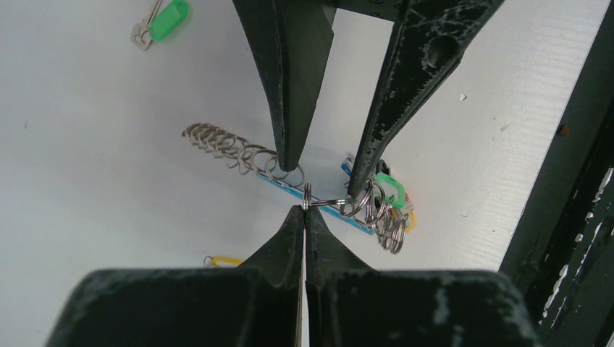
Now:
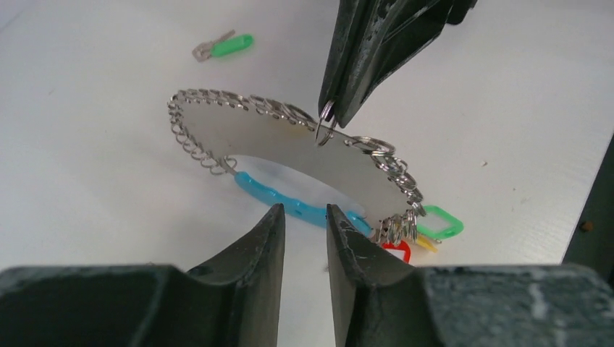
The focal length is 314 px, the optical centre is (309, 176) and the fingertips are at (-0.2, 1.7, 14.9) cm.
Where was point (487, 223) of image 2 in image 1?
[470, 157]
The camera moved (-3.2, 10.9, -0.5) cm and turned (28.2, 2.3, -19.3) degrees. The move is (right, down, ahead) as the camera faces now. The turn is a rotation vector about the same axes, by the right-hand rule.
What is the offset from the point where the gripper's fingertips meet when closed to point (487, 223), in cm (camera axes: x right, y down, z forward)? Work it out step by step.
Match in image 1: (470, 157)
Lens distortion: small
Corrected for the turn = (470, 157) rotated by (-28.2, -2.3, 19.3) degrees = (445, 379)
Parallax in y = 379 - 223 = 156 px
Pixels from centre = 379 - 176 = 203 px
Depth = (focal length * move down - pixels from centre * move ahead) / parallax = (314 * 10.9 - 203 * (-0.5)) / 156 = (3422.6 - (-101.5)) / 156 = 3524.1 / 156 = 22.6 cm
Right of the camera ~ 13.0 cm
Down from the camera ~ 3.5 cm
Offset = (right, down, depth) - fingertips = (13.0, 3.5, 22.6) - (-0.2, 1.7, 14.9) = (13.2, 1.8, 7.7) cm
Between the fingers? no
